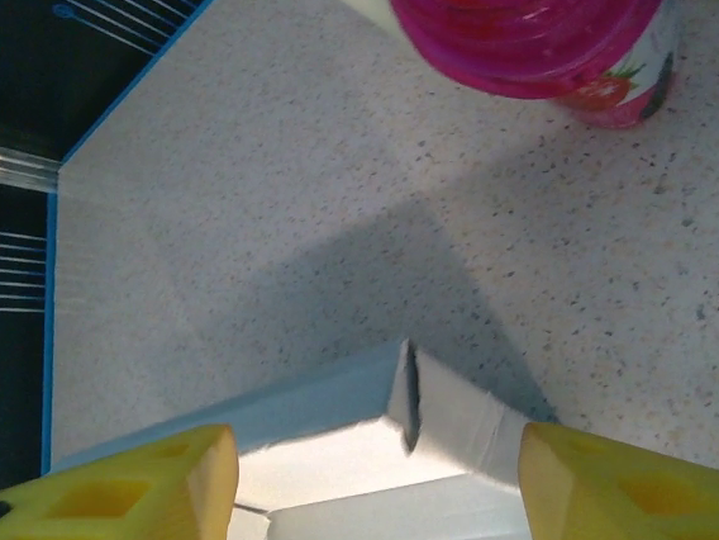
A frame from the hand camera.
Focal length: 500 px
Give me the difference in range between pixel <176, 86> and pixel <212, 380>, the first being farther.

0.100 m.

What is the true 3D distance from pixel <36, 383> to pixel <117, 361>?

0.258 m.

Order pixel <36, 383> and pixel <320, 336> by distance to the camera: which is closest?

Pixel <320, 336>.

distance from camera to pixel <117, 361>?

0.526 m.

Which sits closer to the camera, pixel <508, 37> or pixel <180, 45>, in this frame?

Pixel <508, 37>.

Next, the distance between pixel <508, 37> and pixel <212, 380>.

0.348 m.

